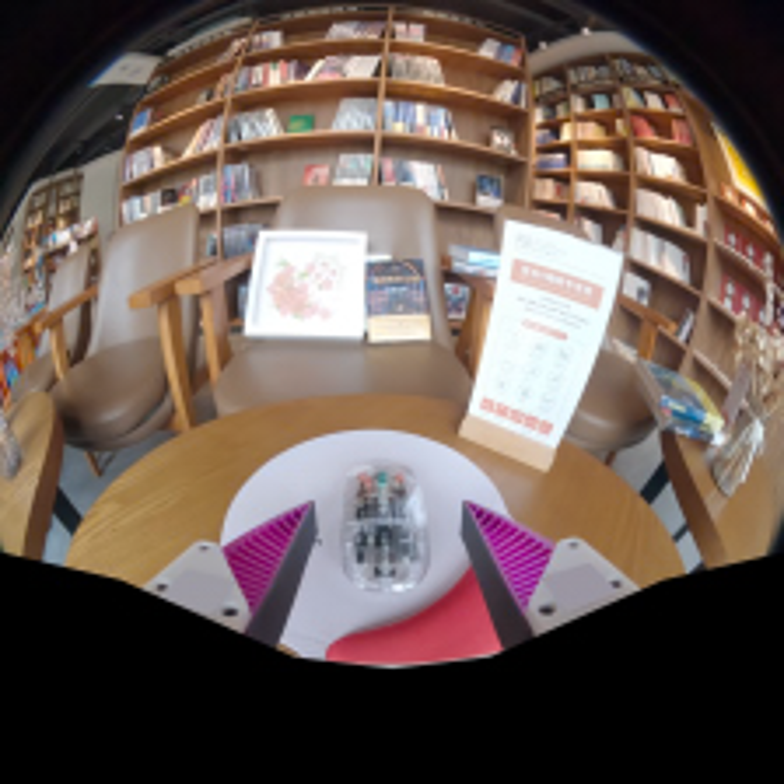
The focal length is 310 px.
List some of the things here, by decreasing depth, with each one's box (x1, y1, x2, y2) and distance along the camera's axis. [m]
1. dark book: [476, 175, 504, 206], 1.508 m
2. brown leather chair: [178, 186, 472, 416], 0.772 m
3. dark book: [368, 259, 430, 343], 0.743 m
4. white framed picture: [245, 231, 368, 340], 0.717 m
5. brown leather chair: [494, 206, 672, 462], 0.545 m
6. white sign board: [462, 220, 623, 469], 0.221 m
7. transparent computer mouse: [340, 462, 430, 592], 0.172 m

